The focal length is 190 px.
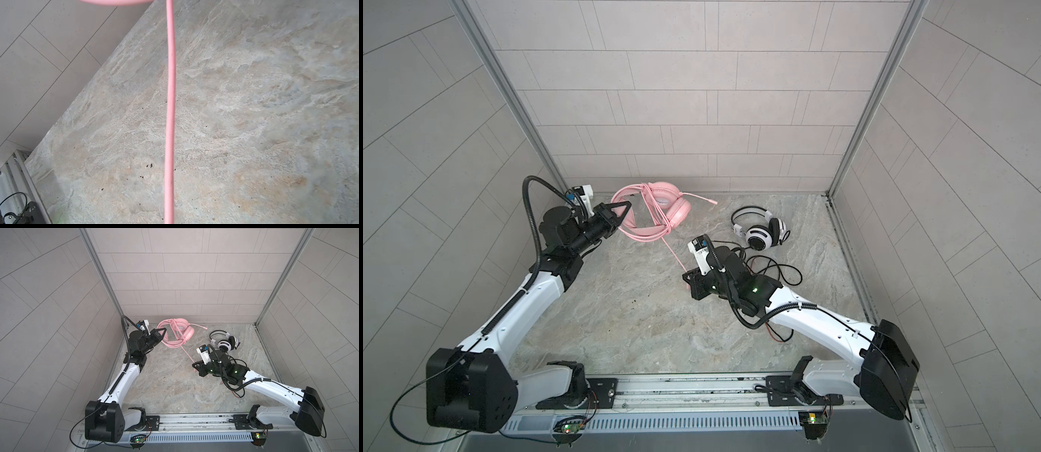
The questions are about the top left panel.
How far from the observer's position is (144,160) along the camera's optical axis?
0.361 metres

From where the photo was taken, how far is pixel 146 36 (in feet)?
1.890

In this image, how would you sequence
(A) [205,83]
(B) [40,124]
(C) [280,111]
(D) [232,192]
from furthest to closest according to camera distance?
(B) [40,124], (A) [205,83], (C) [280,111], (D) [232,192]

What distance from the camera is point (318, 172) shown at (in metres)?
0.251

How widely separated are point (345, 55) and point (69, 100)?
2.202 feet

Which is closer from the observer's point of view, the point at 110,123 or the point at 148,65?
the point at 110,123

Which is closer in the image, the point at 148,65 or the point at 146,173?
the point at 146,173

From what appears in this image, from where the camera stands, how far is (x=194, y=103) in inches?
15.22

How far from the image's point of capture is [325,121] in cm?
28.2

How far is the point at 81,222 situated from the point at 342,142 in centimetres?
43.9

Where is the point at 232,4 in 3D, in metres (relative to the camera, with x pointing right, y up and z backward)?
(0.122, 0.228, -0.493)

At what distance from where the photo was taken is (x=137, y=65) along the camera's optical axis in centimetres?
52.3

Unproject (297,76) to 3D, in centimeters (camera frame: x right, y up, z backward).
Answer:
(19.0, 5.0, -33.4)

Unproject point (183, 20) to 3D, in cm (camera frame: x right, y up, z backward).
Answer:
(0.8, 21.7, -54.0)

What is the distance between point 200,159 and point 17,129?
1.778 feet

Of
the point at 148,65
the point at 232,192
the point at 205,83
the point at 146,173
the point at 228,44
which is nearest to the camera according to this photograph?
the point at 232,192

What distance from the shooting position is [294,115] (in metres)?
0.302

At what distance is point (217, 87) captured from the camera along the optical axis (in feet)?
1.264

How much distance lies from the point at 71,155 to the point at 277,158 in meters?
0.437

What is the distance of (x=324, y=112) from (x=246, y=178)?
0.141 m

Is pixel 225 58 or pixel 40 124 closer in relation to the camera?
pixel 225 58

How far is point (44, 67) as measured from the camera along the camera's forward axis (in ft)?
1.786

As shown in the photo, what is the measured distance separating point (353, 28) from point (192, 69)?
0.269 metres
